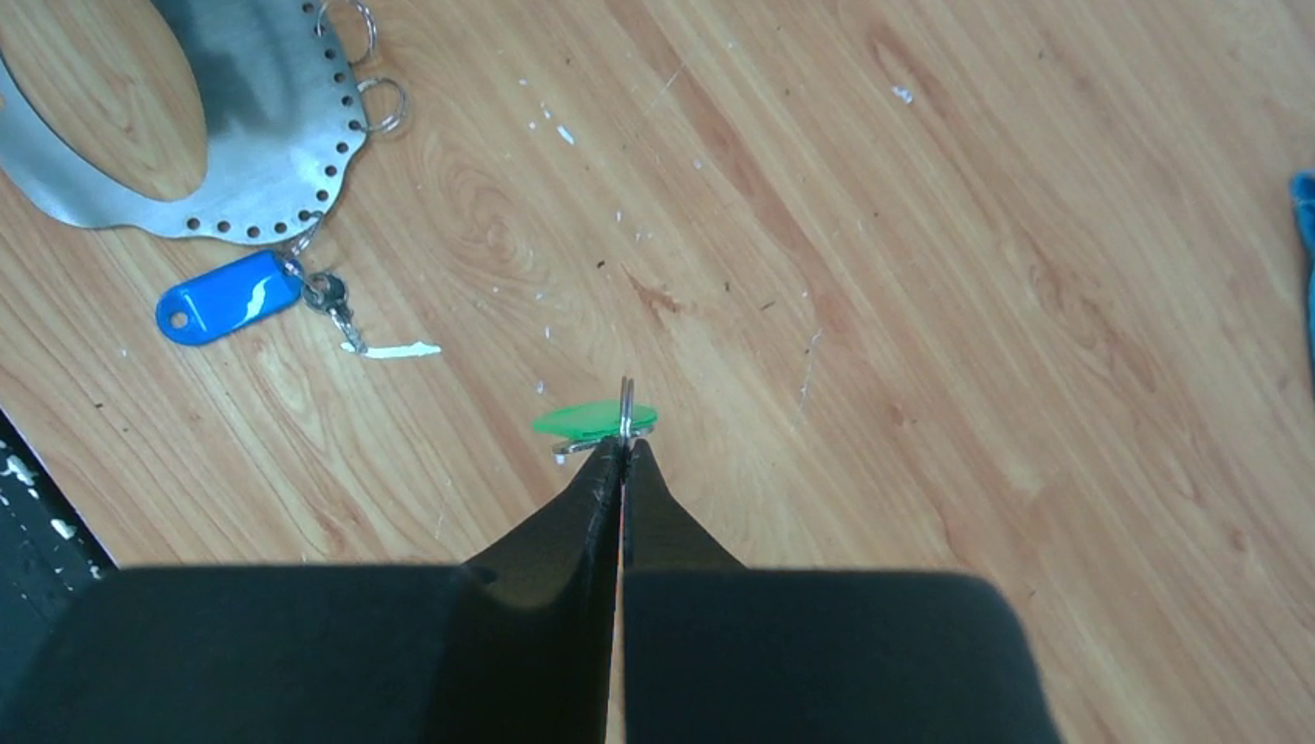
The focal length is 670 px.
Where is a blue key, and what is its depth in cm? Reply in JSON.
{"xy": [239, 293], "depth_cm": 23.0}
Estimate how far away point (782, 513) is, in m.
0.26
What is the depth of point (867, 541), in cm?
26.9
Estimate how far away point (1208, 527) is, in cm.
30.4
